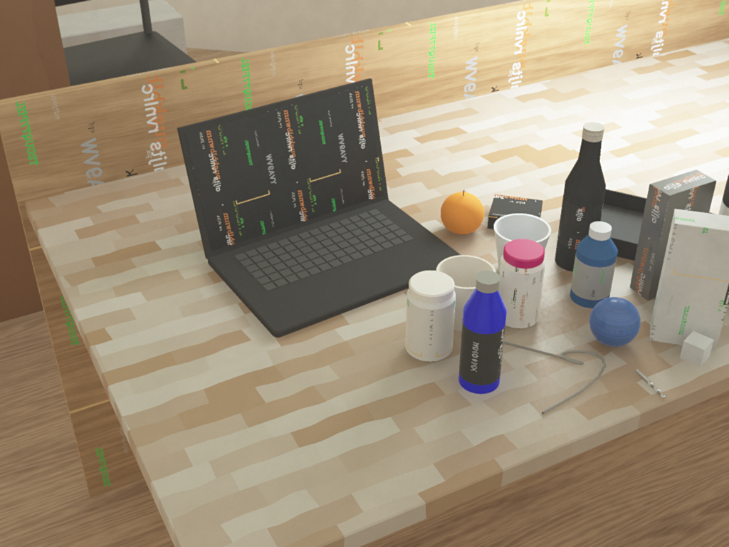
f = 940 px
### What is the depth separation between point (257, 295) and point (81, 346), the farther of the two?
Taking point (257, 295) as the reference, point (81, 346) is farther away by 0.46 m.

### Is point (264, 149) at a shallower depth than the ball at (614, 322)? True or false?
False

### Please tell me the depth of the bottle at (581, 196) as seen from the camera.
Along the camera's viewing axis, the bottle at (581, 196) is 1.38 m out.

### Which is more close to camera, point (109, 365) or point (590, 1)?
Between point (590, 1) and point (109, 365), the nearer to the camera turns out to be point (109, 365).

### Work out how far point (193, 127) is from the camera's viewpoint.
The distance between the camera and point (193, 127) comes out to 1.40 m.

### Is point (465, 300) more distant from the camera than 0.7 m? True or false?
True

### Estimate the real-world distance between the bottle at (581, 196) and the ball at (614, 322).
Measured in 3D, the distance from the bottle at (581, 196) to the ball at (614, 322) is 0.21 m.

